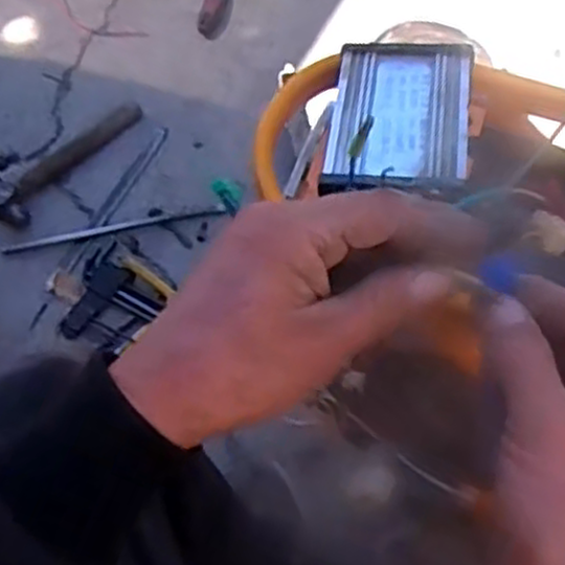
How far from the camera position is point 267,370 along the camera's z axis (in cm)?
29.7

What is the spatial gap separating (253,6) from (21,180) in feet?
1.509

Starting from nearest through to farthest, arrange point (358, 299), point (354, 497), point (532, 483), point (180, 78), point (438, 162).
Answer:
point (532, 483), point (358, 299), point (438, 162), point (354, 497), point (180, 78)

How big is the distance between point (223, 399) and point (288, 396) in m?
0.027

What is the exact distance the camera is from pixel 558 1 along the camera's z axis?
4.037 ft

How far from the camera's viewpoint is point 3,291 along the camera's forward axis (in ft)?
3.289

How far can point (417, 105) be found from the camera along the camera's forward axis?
0.414 m

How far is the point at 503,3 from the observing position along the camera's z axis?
1228 millimetres

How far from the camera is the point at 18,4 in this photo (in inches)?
50.52

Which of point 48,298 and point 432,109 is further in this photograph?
point 48,298

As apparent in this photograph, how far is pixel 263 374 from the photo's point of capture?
29.7 cm

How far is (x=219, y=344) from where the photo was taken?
11.57 inches

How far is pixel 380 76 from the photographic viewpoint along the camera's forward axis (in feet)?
1.402

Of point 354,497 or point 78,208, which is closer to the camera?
point 354,497

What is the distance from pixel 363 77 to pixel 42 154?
0.806 metres

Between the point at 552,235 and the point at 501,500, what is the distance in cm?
15.9

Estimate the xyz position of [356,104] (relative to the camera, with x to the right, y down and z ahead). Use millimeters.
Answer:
(38, -93, 417)

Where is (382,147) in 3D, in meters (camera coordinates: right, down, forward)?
(0.049, -0.067, 0.397)

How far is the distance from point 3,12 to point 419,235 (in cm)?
115.6

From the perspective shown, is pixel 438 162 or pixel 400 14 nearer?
pixel 438 162

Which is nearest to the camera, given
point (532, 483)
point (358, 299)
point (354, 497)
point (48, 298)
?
point (532, 483)

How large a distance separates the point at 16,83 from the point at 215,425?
102.2 centimetres

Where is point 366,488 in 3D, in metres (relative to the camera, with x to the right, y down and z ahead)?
(0.088, 0.214, 0.850)
